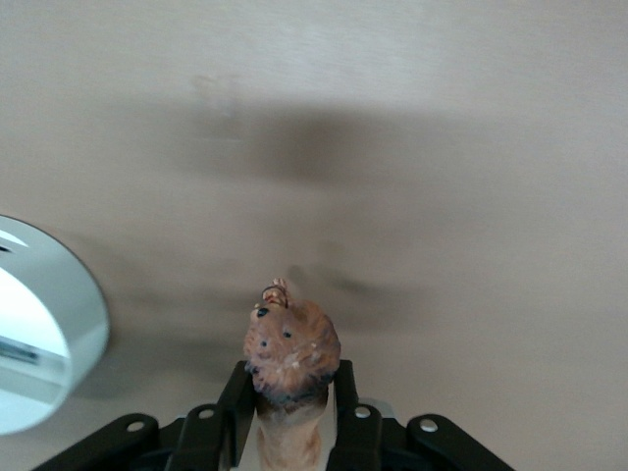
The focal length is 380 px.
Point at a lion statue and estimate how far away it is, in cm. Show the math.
Position in the image: (291, 351)
Edge pixels: (251, 374), (334, 374)
Span in the image = 334 − 251 = 83 px
Real span ≈ 2.8 cm
Distance = focal length × real span ÷ span in the image = 380 × 2.8 ÷ 83 = 12.8 cm
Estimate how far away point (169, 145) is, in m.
0.188
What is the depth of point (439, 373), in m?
0.236
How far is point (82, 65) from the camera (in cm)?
17.5
